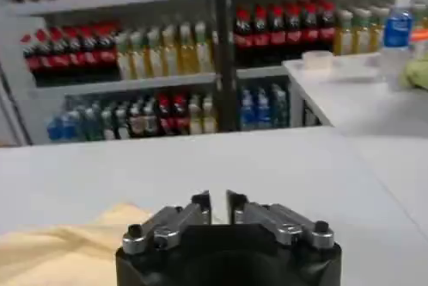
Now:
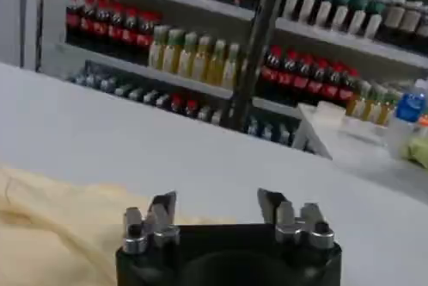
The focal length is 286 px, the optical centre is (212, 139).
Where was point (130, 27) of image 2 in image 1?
[90, 48]
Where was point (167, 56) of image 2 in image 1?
[137, 62]
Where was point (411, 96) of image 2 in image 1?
[395, 20]
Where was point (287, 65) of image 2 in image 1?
[259, 25]
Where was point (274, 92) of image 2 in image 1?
[255, 58]
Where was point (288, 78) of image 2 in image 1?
[264, 39]
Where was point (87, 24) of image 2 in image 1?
[48, 61]
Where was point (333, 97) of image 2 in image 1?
[317, 40]
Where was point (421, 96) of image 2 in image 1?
[405, 15]
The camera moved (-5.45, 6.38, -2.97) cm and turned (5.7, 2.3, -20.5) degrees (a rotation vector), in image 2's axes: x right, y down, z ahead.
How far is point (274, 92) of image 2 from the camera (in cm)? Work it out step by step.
Same point in image 1: (255, 58)
Lens distortion: small
Without the rotation = (255, 58) rotated by (-5.7, -2.3, 20.5) degrees = (263, 105)
Disparity in y = 105 - 92 = 13 px
Pixels from centre = 105 - 139 = -34 px
Depth = (focal length * move down - pixels from centre * move ahead) / disparity = (286 * 6.38 - (-34) * (-2.97)) / 13 = (1824.68 - 100.98) / 13 = 1723.7 / 13 = 132.6 cm
